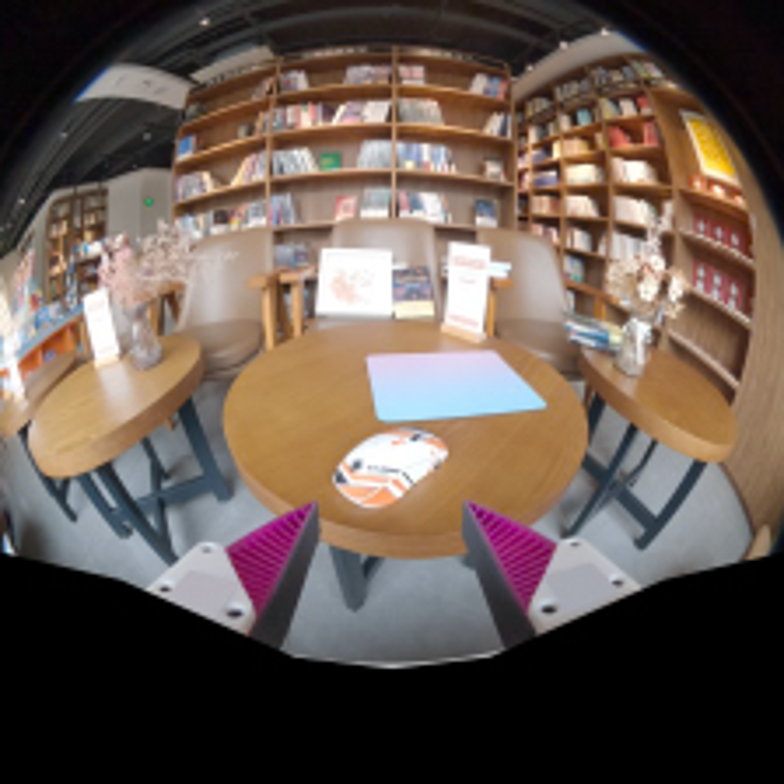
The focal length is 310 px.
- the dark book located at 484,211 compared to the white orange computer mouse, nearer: white orange computer mouse
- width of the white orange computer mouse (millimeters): 63
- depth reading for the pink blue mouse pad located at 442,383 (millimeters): 485
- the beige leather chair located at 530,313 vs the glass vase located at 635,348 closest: glass vase
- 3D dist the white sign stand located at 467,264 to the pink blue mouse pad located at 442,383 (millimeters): 301
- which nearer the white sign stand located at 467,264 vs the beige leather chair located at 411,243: white sign stand
